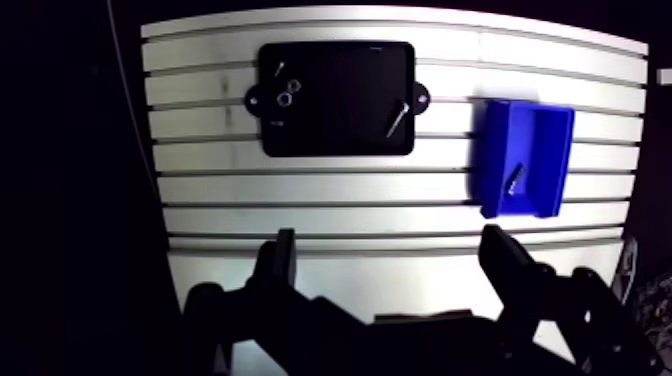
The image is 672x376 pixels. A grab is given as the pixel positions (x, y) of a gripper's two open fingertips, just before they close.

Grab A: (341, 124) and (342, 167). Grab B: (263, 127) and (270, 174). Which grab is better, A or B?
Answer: A

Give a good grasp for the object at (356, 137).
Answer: [[325, 118], [332, 166]]

